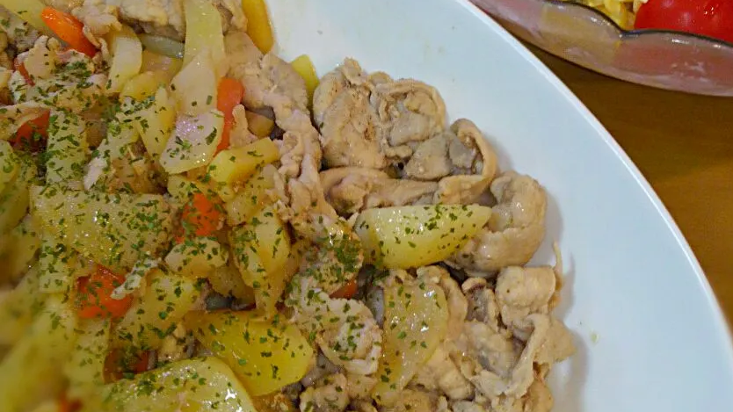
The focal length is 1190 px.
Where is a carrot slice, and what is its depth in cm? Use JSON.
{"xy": [228, 105], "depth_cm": 33.8}
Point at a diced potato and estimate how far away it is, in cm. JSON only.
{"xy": [184, 401], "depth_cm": 29.0}
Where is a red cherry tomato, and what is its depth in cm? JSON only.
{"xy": [697, 9], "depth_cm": 31.1}
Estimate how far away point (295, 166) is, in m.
0.324
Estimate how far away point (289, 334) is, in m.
0.300
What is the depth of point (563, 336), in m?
0.314
